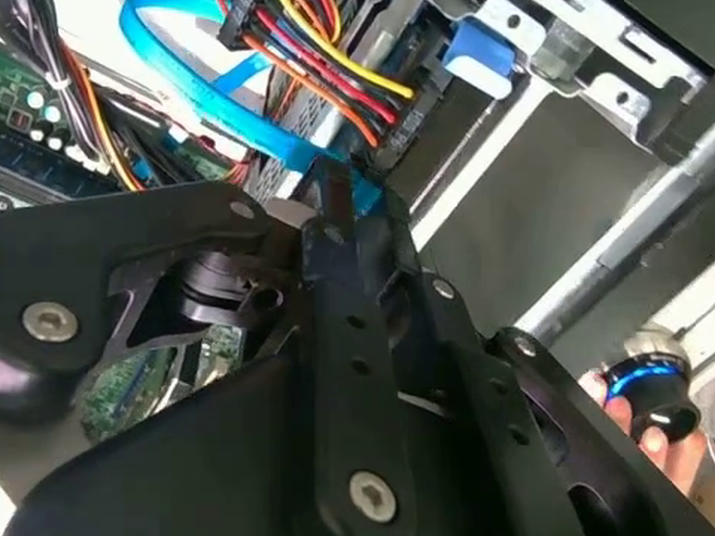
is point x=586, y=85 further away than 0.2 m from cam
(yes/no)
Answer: no
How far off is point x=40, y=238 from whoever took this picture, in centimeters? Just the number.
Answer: 7.6
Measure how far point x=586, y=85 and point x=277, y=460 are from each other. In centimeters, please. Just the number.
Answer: 12.4
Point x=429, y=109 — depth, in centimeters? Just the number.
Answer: 14.6
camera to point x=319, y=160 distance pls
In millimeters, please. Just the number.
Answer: 149
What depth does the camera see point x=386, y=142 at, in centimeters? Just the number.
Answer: 15.1
